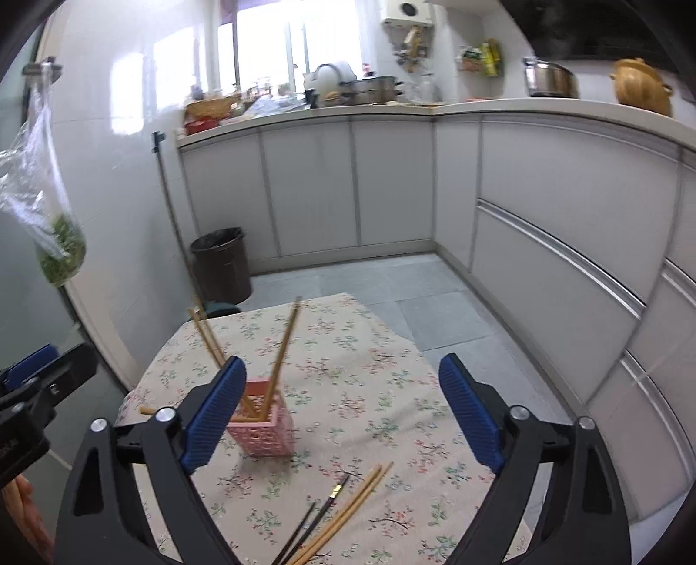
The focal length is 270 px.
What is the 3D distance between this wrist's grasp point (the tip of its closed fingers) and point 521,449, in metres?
0.092

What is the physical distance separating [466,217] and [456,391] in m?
1.073

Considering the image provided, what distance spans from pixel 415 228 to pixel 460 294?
0.450 metres

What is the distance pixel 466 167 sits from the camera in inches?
35.79

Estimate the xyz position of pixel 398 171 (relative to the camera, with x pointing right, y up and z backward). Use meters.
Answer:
(0.261, 0.554, -1.175)

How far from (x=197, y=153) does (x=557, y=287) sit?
147.0 cm

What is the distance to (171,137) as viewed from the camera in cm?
88.4

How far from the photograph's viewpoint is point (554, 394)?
57.9 cm

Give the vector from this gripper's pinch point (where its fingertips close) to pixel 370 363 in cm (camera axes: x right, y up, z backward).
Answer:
(4.8, -10.0, -33.9)

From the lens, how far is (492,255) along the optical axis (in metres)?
0.865

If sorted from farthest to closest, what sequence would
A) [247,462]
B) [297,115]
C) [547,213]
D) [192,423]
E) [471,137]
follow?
[297,115] > [471,137] > [547,213] > [247,462] > [192,423]

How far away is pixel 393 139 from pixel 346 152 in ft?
0.754

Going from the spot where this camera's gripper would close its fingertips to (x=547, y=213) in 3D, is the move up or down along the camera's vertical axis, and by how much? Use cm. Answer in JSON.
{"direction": "up", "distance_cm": 23.8}

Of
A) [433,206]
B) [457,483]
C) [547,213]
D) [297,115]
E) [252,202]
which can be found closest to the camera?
[457,483]

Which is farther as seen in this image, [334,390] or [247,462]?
[334,390]

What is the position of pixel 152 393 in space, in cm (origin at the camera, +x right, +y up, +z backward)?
(-39.0, -21.6, -41.3)

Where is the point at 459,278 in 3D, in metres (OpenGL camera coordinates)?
(0.551, 0.042, -1.190)

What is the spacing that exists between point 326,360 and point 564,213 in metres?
0.668

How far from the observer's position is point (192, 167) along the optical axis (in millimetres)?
1024

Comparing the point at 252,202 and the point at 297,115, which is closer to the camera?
the point at 297,115

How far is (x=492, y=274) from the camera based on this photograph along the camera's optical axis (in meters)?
0.886

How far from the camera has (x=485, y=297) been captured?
38.65 inches

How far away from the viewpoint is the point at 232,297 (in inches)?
44.50

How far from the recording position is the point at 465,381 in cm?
9.0

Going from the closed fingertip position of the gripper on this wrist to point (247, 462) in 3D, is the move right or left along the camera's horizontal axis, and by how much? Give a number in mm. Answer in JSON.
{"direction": "left", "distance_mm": 142}

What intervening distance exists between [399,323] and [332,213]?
620 mm

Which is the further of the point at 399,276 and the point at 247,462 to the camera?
the point at 399,276
